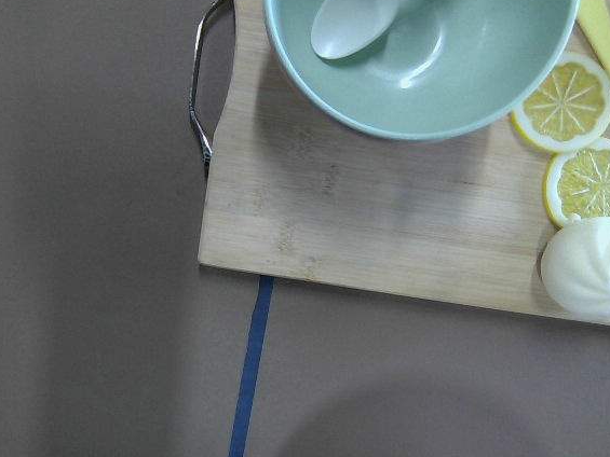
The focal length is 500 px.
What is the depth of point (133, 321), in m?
0.319
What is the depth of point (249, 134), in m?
0.295
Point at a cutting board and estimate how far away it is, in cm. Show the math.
Pixel: (314, 199)
Opposite edges: (219, 123), (543, 171)
Apparent size = √((543 − 219)² + (171 − 123)²) = 328 px
Actual size ≈ 19.5 cm
Distance from the camera = focal length × actual size ÷ apparent size = 500 × 19.5 ÷ 328 = 29.7 cm
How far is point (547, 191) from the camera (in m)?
0.297
